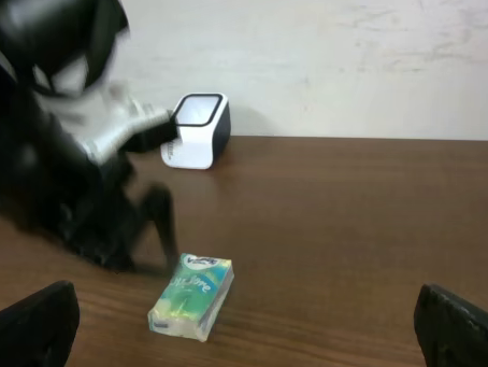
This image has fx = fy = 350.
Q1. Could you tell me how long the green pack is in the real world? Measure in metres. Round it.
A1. 0.07

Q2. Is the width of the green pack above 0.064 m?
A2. no

